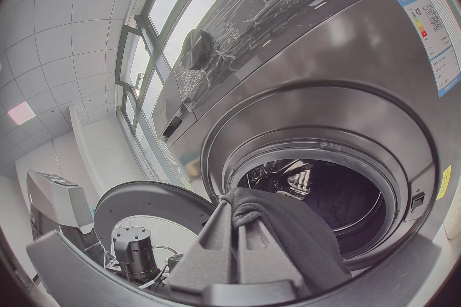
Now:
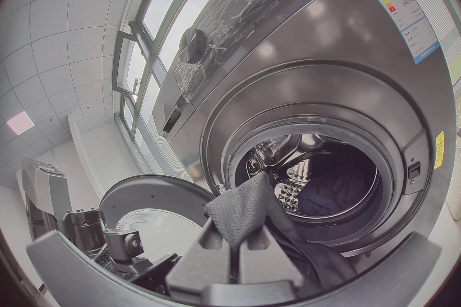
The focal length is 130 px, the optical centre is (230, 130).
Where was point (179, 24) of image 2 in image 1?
[186, 20]
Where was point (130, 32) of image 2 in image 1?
[135, 26]
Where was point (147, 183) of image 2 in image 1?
[145, 190]
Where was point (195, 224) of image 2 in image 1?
[192, 233]
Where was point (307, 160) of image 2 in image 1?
[308, 170]
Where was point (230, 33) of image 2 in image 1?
[242, 39]
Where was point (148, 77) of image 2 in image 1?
[151, 73]
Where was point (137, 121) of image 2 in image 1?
[138, 116]
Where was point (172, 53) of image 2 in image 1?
[177, 50]
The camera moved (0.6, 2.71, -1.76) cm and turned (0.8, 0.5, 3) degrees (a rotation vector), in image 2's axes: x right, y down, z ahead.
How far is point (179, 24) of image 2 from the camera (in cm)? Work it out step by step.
Match in image 1: (186, 20)
Lens distortion: too large to triangulate
Depth by eye ≈ 108.9 cm
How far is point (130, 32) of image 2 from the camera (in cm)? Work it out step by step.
Match in image 1: (135, 26)
Lens distortion: too large to triangulate
Depth by eye ≈ 144.6 cm
